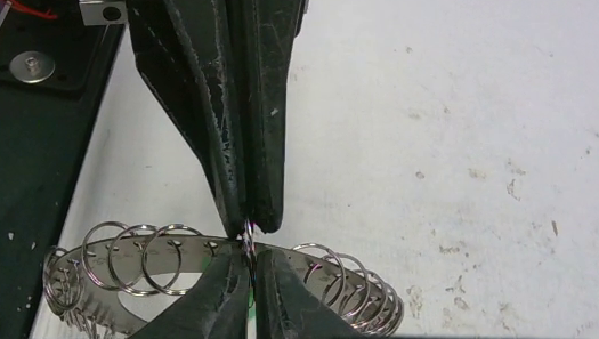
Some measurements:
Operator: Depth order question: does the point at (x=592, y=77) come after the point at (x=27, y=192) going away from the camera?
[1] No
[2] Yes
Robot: 2
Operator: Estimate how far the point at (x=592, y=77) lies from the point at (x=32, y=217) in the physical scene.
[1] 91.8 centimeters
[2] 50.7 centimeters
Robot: 2
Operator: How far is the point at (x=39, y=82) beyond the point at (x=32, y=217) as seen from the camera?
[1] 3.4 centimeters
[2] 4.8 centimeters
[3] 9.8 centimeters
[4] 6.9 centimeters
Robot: 2
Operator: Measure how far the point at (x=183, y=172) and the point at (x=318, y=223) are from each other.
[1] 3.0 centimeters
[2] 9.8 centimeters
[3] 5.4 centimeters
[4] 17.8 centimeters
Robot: 2
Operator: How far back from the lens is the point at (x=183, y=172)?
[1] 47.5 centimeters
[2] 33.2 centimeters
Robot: 2
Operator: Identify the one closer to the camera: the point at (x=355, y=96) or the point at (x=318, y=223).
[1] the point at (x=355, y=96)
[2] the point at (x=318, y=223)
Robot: 2
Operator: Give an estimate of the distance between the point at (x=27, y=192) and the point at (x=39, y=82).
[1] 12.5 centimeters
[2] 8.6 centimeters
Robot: 2
